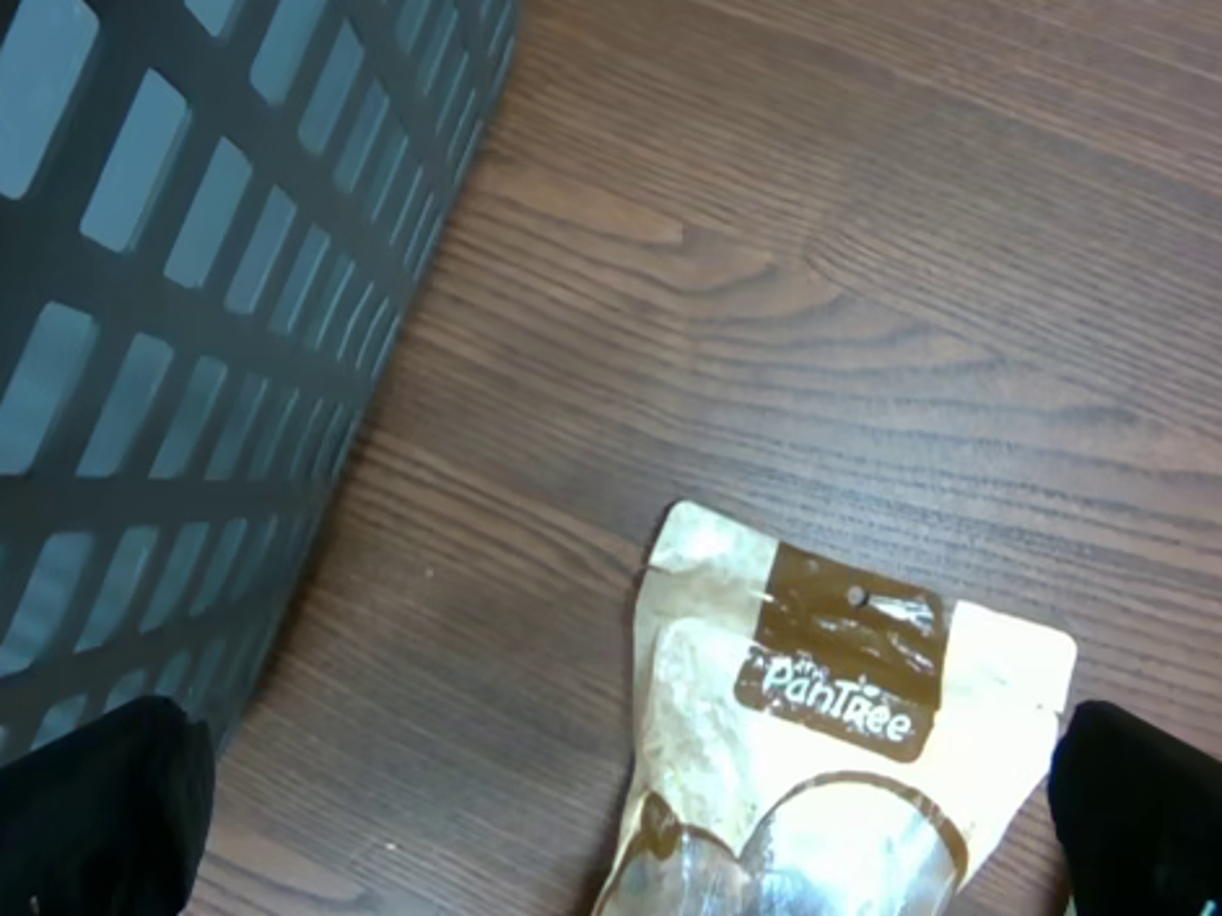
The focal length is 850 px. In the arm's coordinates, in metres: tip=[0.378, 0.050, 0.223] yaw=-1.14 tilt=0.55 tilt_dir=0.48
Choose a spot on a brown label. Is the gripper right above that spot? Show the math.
Brown label: pixel (844, 665)
Spot straight below the gripper: (620, 597)
Error right in the image ≈ 0.080 m
Error up in the image ≈ -0.022 m
Image right, in the arm's axes = (cos(yaw), sin(yaw)) = (cos(-1.14), sin(-1.14)) = (0.418, -0.909)
Image up, in the arm's axes = (-sin(yaw), cos(yaw)) = (0.909, 0.418)
Move = error right × image right + error up × image up = 0.080 × (0.418, -0.909) + (-0.022) × (0.909, 0.418) = (0.013, -0.082) m
Target = tip + move = (0.378, 0.050) + (0.013, -0.082) = (0.391, -0.032) m
Distance to move = √(0.013² + (-0.082)²) = 0.083 m
Lined up (within 0.02 m)? 0.083 ≥ 0.02, so no
